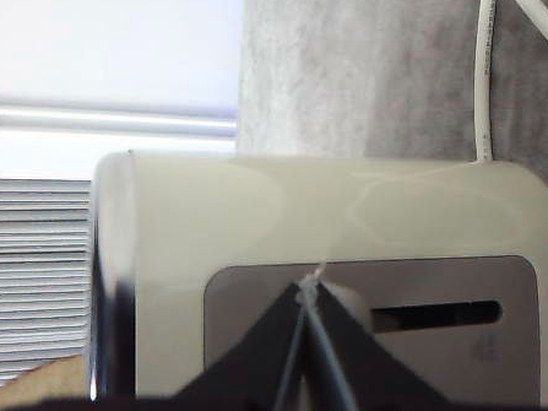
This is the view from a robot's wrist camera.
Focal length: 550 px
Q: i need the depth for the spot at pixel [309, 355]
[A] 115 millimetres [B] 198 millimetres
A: [A]
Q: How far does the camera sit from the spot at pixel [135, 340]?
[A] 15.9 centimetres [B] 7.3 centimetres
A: [A]
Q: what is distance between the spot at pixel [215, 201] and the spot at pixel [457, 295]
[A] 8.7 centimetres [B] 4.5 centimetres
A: [A]
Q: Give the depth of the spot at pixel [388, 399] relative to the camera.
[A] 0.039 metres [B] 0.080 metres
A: [B]
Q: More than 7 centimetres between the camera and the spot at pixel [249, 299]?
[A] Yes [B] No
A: [A]
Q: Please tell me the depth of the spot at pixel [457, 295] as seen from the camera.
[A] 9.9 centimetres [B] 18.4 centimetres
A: [B]
